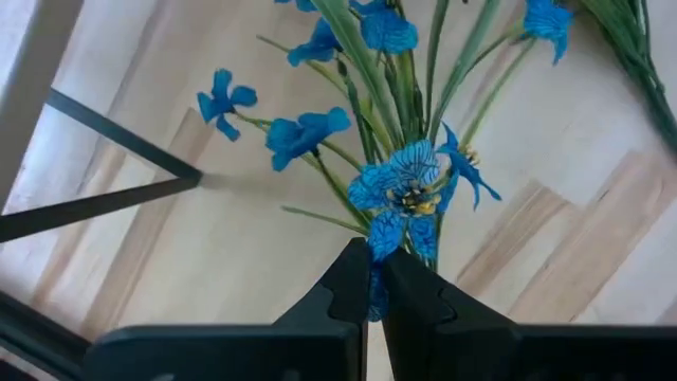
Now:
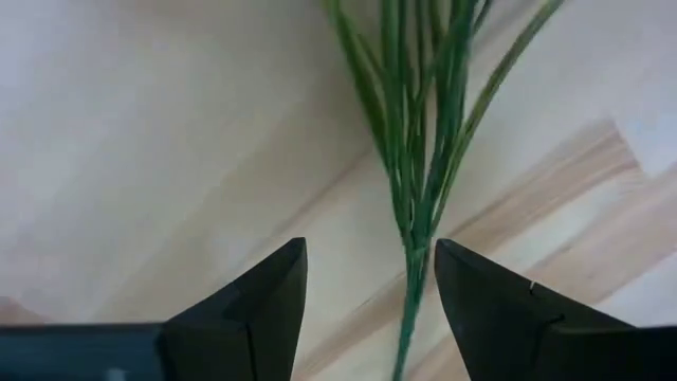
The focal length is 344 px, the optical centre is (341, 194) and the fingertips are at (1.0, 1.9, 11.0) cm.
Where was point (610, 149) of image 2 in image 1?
[545, 197]
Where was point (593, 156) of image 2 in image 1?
[535, 204]
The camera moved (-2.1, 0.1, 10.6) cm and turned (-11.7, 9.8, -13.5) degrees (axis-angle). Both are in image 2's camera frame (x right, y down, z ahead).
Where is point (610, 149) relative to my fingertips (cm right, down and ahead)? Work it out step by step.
Match in image 1: (545, 197)
Lens distortion: small
With the camera's turn undone = (545, 197) rotated by (11.7, -9.8, 13.5) degrees = (476, 167)
Disparity in x = 476 - 610 = -134 px
Pixels from centre = 476 - 341 = 135 px
Depth = (focal length × move right - pixels from centre × move ahead) / disparity = (344 × (-2.1) - 135 × 10.6) / (-134) = (-722.4 - 1431) / (-134) = -2153.4 / (-134) = 16.1 cm
Right of the camera ≈ 12.8 cm
Down from the camera ≈ -2.1 cm
Offset = (right, down, depth) - fingertips = (12.8, -2.1, 16.1) - (1.0, 1.9, 11.0) = (11.8, -4.0, 5.1) cm
Between the fingers? no
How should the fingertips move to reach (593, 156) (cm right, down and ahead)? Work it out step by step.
Match in image 1: (535, 204)
Lens distortion: small
With the camera's turn undone = (535, 204) rotated by (11.7, -9.8, 13.5) degrees = (465, 171)
Disparity in x = 465 - 593 = -128 px
Pixels from centre = 465 - 341 = 124 px
Depth = (focal length × move right - pixels from centre × move ahead) / disparity = (344 × (-2.1) - 124 × 10.6) / (-128) = (-722.4 - 1314.4) / (-128) = -2036.8 / (-128) = 15.9 cm
Right of the camera ≈ 11.8 cm
Down from the camera ≈ -1.8 cm
Offset = (right, down, depth) - fingertips = (11.8, -1.8, 15.9) - (1.0, 1.9, 11.0) = (10.8, -3.7, 4.9) cm
Between the fingers? no
